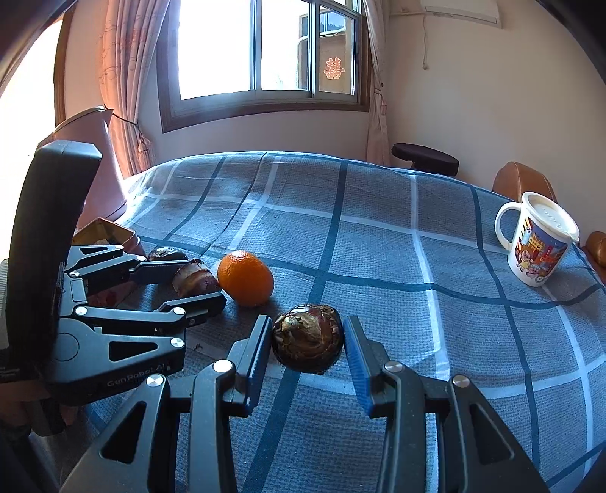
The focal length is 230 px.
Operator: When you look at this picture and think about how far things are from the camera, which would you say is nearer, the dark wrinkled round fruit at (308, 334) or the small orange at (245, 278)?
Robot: the dark wrinkled round fruit
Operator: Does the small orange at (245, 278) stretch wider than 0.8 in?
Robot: yep
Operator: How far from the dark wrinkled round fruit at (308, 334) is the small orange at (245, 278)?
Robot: approximately 76 mm
